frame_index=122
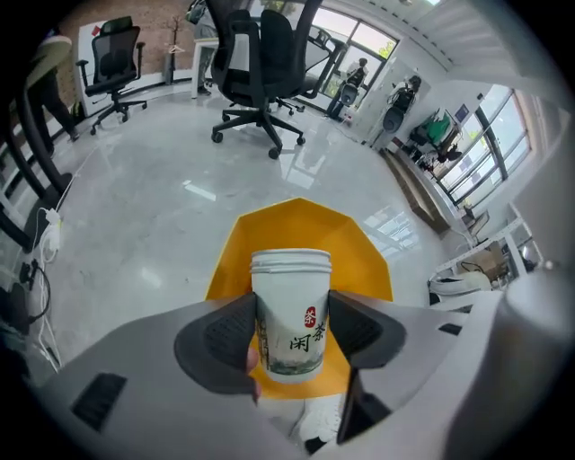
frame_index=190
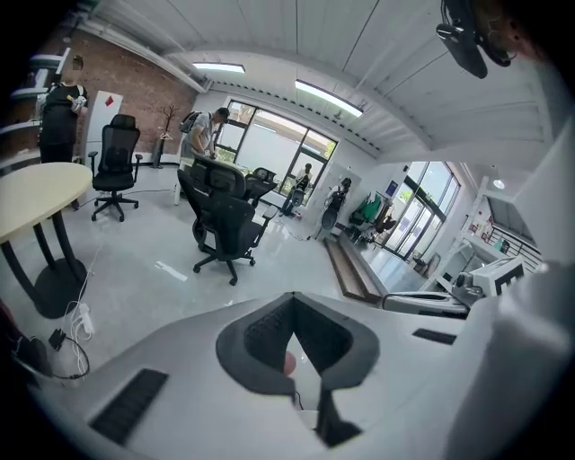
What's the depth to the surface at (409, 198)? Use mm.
3947 mm
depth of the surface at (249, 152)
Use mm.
3663 mm
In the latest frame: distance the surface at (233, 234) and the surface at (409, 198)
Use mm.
5774 mm
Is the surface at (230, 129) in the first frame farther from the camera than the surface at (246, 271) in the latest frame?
Nope
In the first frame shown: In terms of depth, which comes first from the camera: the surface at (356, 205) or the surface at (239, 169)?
The surface at (239, 169)
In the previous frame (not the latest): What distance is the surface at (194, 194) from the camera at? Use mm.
450 mm
